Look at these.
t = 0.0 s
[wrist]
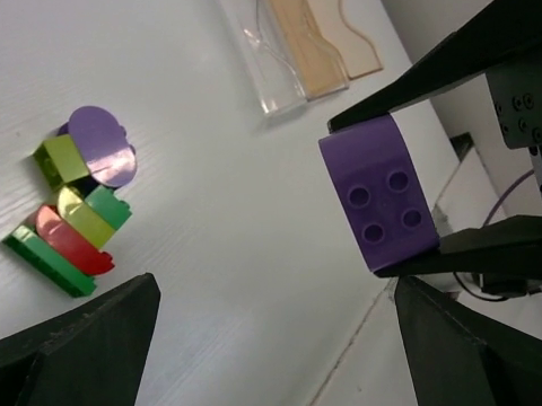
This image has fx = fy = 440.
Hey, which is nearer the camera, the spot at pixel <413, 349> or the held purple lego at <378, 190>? The spot at pixel <413, 349>.
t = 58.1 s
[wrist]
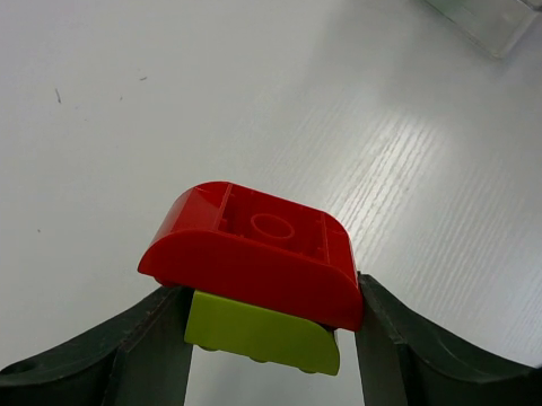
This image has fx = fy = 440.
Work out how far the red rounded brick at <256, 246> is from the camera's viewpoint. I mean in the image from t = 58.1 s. 11.5 cm.
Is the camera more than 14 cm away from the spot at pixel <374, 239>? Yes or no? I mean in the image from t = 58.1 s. Yes.
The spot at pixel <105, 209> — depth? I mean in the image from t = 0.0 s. 32.7 cm.
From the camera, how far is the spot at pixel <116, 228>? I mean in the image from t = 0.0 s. 32.9 cm.
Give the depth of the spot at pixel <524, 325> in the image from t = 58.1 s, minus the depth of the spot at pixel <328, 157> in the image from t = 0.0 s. 10.7 cm.
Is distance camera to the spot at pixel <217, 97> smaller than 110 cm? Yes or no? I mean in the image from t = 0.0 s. Yes.
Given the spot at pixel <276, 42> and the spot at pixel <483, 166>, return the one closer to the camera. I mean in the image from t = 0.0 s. The spot at pixel <276, 42>.
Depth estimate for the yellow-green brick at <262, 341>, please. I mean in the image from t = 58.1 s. 12.8 cm.
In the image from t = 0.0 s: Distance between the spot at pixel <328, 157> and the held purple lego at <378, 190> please 2.4 cm.
